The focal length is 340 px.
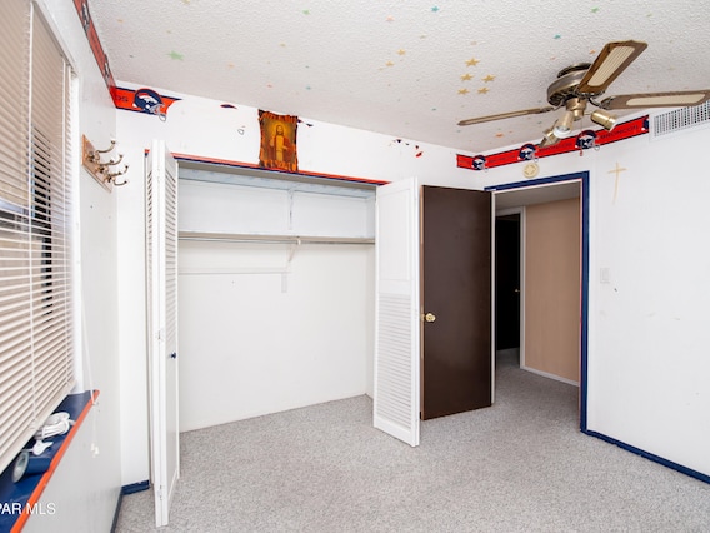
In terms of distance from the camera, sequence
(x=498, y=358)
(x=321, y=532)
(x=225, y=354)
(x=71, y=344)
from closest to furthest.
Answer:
(x=71, y=344) → (x=321, y=532) → (x=225, y=354) → (x=498, y=358)

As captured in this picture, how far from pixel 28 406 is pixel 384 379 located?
230 centimetres

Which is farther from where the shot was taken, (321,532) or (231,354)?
(231,354)

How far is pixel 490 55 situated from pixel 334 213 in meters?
1.91

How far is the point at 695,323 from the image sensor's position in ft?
7.25

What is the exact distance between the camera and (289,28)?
1.71 m

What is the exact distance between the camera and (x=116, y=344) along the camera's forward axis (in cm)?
212

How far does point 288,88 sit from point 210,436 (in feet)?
8.86

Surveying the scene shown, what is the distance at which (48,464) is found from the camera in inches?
38.7

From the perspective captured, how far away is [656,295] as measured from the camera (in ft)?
7.91

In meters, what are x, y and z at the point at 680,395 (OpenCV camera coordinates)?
(2.25, 0.89, 2.28)

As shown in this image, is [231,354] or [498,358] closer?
[231,354]

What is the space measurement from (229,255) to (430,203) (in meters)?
1.84

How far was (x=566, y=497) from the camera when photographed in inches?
80.1

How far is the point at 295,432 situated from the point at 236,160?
7.22 ft

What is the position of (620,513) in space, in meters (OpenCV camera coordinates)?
(1.52, 1.41, 1.90)

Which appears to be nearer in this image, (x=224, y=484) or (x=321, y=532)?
(x=321, y=532)

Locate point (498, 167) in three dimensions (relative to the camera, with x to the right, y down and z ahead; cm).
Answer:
(149, -103, 350)

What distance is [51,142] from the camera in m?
1.21

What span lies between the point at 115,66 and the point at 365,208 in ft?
7.15

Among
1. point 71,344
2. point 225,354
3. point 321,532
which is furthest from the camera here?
point 225,354

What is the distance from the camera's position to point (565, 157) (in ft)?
9.75

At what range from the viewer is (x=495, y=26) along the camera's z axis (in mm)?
1636
